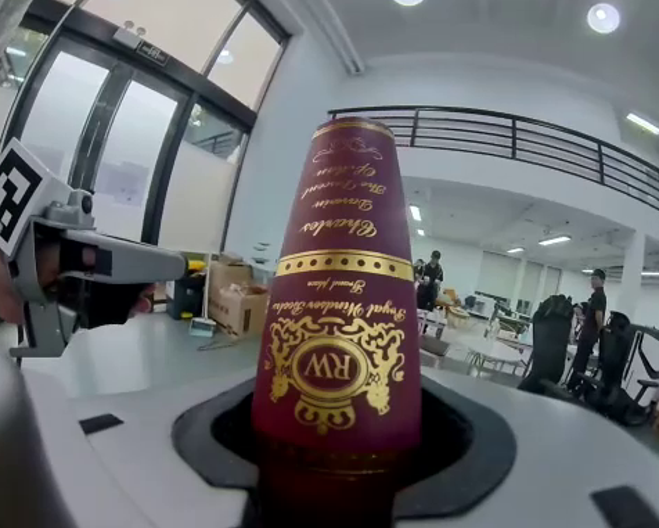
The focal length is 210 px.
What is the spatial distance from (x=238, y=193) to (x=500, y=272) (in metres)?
8.170

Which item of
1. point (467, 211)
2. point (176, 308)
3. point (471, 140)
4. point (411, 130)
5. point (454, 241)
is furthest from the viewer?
point (454, 241)

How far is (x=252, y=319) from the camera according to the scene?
2180 millimetres

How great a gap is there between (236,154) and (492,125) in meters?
3.895

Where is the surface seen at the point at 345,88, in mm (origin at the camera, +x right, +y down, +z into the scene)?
(281, -3615, 3511)

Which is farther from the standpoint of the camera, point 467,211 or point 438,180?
point 467,211

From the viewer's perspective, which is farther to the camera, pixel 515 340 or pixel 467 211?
pixel 467 211

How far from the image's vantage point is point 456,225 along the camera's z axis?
215.05 inches

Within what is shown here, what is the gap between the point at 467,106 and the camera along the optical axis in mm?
2476

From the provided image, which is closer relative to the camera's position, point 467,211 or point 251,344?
point 251,344

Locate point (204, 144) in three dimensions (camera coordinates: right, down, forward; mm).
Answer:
(-1632, -1526, 2266)

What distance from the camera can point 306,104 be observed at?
3026mm

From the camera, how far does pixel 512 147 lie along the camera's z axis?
2.164 meters

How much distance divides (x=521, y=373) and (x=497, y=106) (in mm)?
4200

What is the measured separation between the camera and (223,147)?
2.514 metres

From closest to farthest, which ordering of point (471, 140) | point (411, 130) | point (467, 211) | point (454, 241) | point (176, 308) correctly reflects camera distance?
1. point (176, 308)
2. point (471, 140)
3. point (411, 130)
4. point (467, 211)
5. point (454, 241)

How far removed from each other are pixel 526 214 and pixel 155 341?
537.8 cm

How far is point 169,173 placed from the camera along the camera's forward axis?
1.915m

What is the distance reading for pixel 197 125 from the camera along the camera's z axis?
2085mm

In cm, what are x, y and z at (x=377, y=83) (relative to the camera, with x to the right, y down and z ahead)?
(87.4, -347.5, 319.7)

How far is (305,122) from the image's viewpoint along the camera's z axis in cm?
314.2

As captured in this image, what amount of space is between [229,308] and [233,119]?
2.481m

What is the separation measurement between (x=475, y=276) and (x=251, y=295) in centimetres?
750.8
